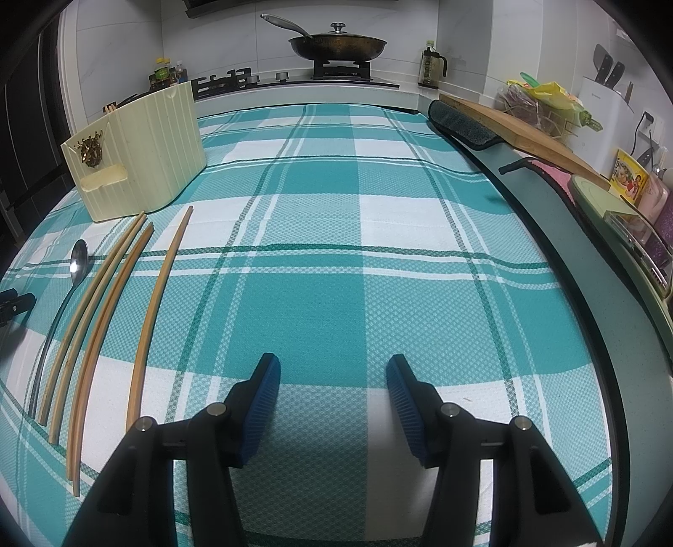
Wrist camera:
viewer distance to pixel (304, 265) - 17 centimetres
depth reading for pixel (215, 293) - 15 centimetres
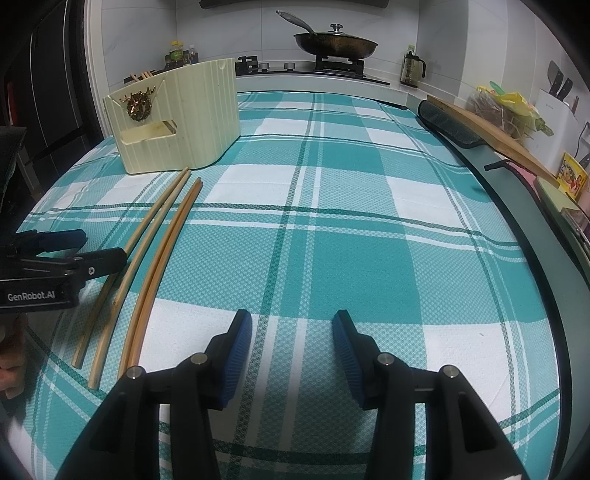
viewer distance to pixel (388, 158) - 26 centimetres
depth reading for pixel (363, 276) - 14 centimetres
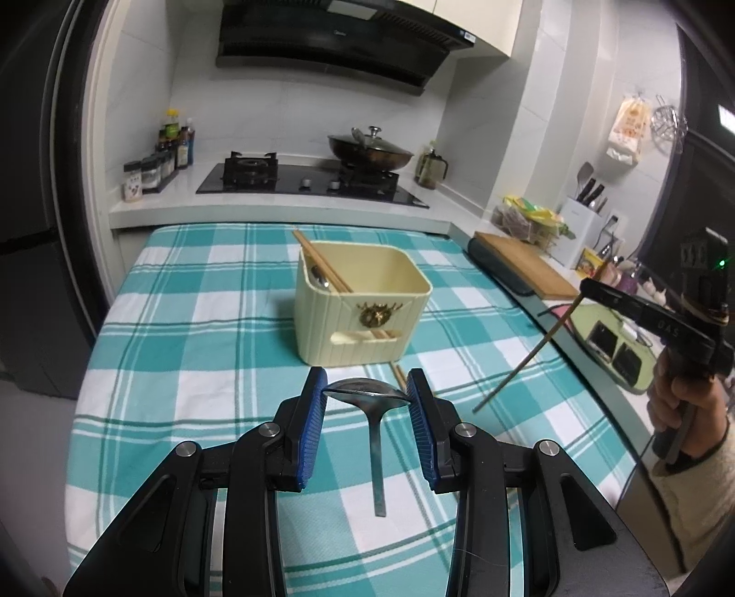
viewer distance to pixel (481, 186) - 101 centimetres
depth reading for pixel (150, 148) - 67 centimetres
